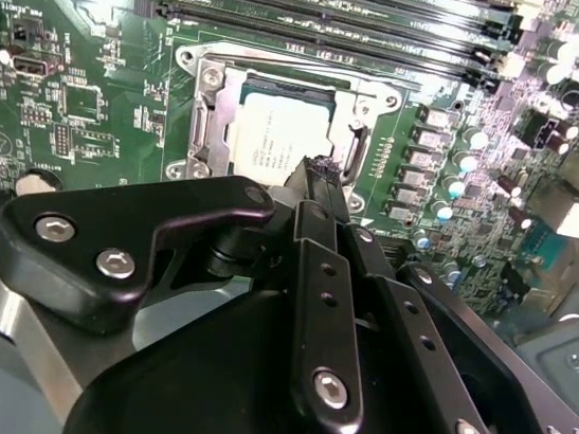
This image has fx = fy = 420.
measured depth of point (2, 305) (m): 0.072
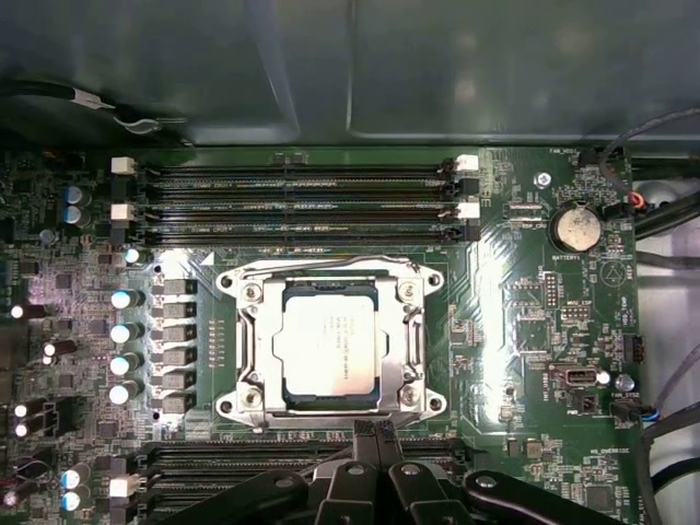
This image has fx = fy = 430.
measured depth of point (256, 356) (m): 0.190
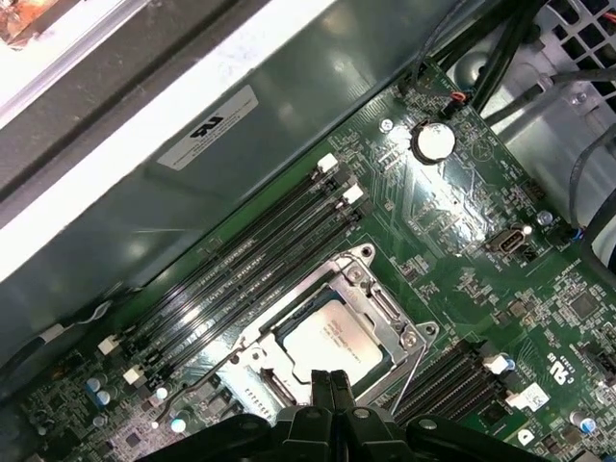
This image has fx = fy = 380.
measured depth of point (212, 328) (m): 0.210
